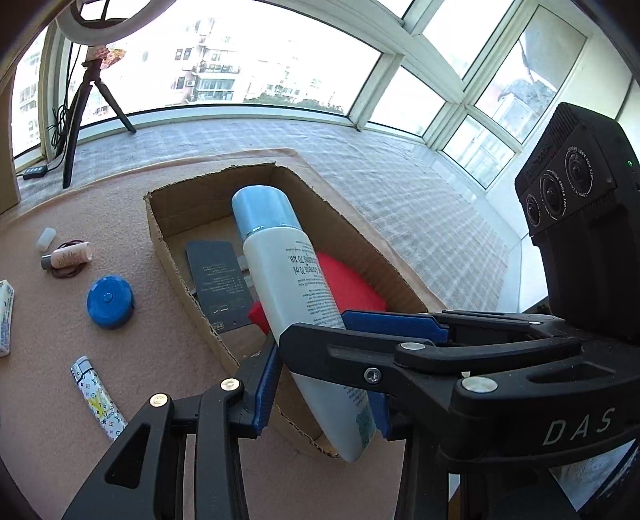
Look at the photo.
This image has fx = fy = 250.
**Question:** What is the distance between the camera and the point at (147,130) (centimetres)?
**Answer:** about 33.8 cm

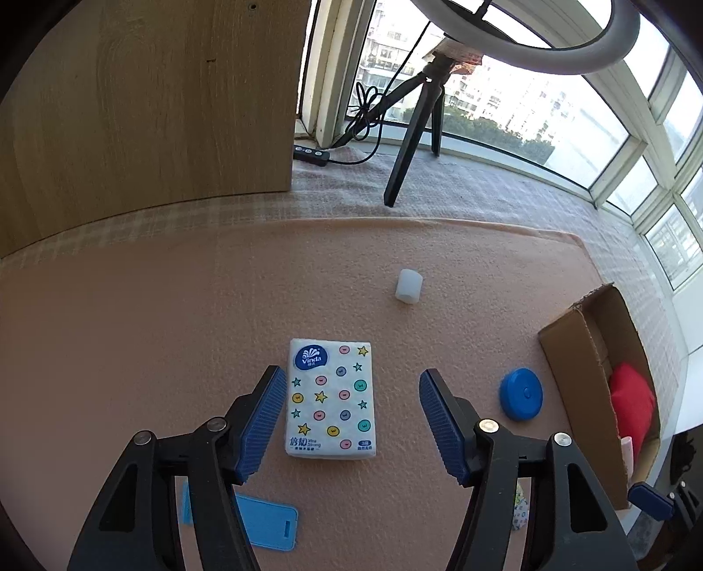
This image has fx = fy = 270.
**Question:** What is the distance between the camera and the point at (212,274) (centimetres)?
**Answer:** about 20.9 cm

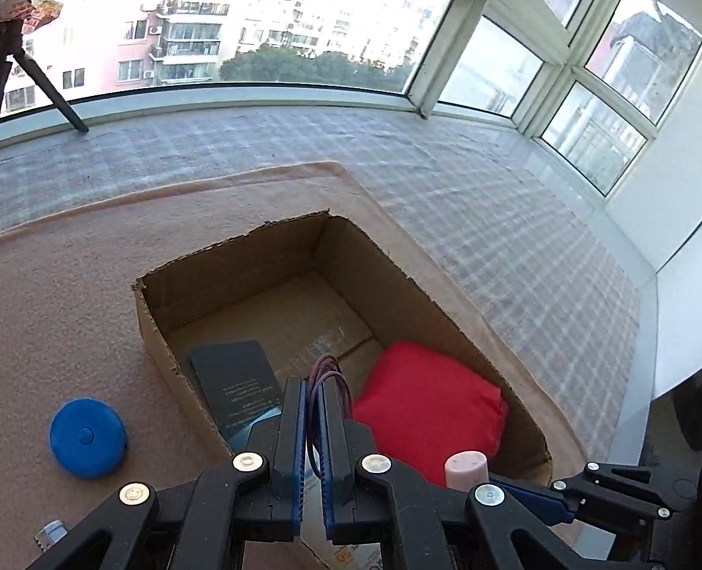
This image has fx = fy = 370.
**Question:** What is the distance between the camera and the point at (55,239) (centimetres)?
**Answer:** about 23.8 cm

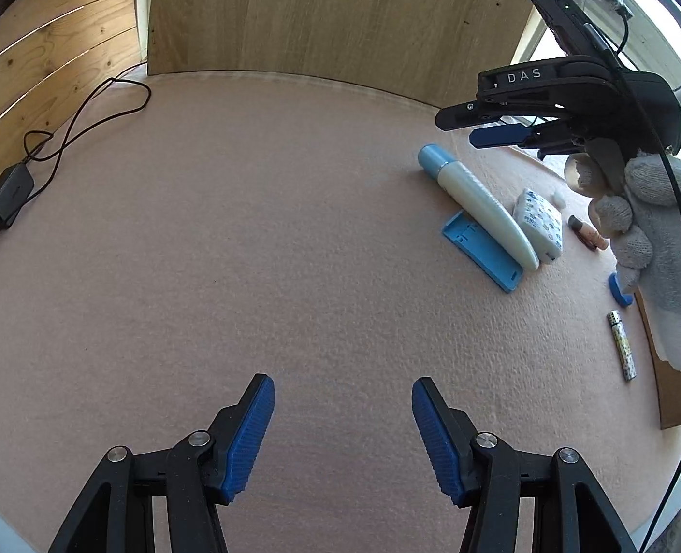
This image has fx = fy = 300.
**Question:** What is the distance between the camera and the point at (378,210) (centimetres)?
**Answer:** about 23.1 cm

